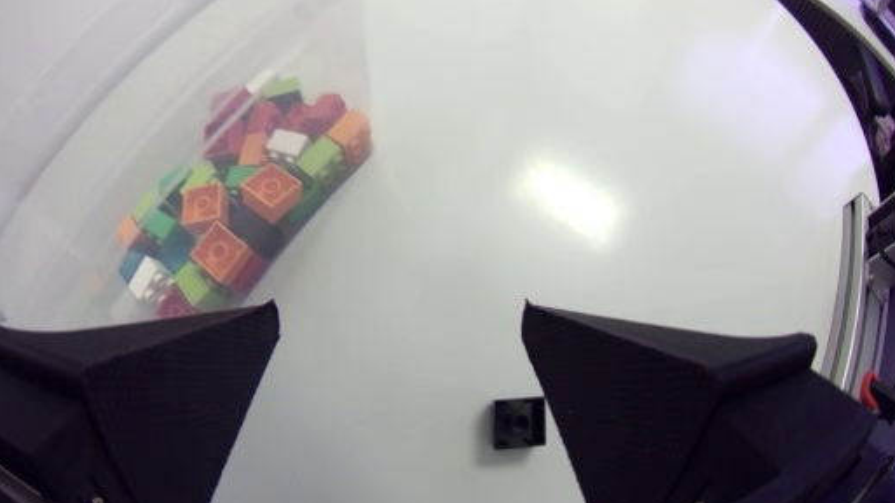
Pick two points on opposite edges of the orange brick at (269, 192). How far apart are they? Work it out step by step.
True size: about 3.3 cm
Edges: (252, 209), (290, 174)
Apparent size = sqrt((290 - 252)^2 + (209 - 174)^2) = 52 px
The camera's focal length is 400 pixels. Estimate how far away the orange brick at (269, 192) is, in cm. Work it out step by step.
Distance = focal length * true size / apparent size = 400 * 3.3 / 52 = 25.4 cm
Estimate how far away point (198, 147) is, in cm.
16.2
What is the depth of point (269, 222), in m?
0.26
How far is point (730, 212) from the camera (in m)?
0.26
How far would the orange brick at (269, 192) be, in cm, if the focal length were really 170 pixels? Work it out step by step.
Distance = focal length * true size / apparent size = 170 * 3.3 / 52 = 10.8 cm
